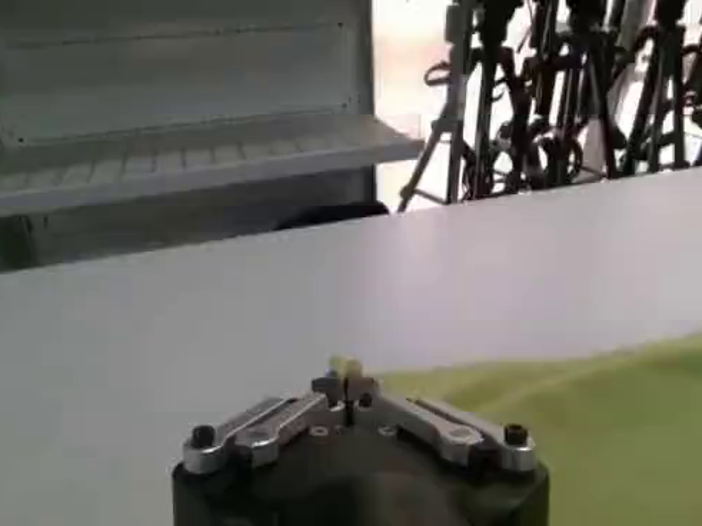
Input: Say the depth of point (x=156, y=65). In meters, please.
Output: 1.059m
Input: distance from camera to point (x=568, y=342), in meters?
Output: 0.303m
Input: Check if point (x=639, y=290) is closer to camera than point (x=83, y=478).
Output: no
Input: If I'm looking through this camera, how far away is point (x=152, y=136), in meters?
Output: 1.060m
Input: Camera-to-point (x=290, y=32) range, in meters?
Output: 1.132m
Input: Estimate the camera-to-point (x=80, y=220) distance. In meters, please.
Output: 1.106m
